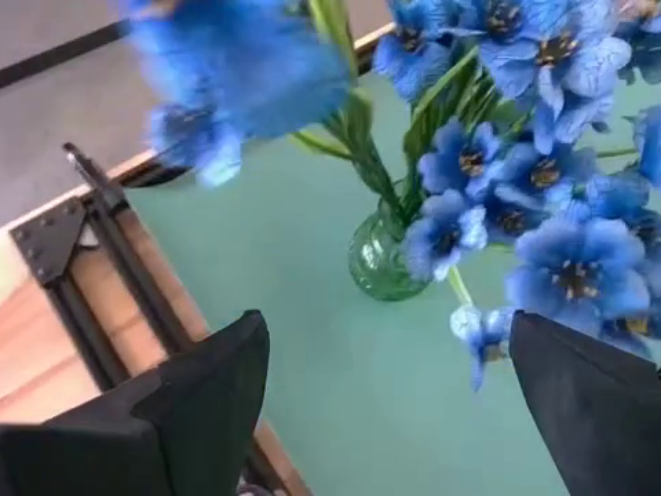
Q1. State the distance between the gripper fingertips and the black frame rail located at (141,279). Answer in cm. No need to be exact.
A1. 34cm

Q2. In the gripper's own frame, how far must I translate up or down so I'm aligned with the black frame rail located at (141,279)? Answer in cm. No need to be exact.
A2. down 10cm

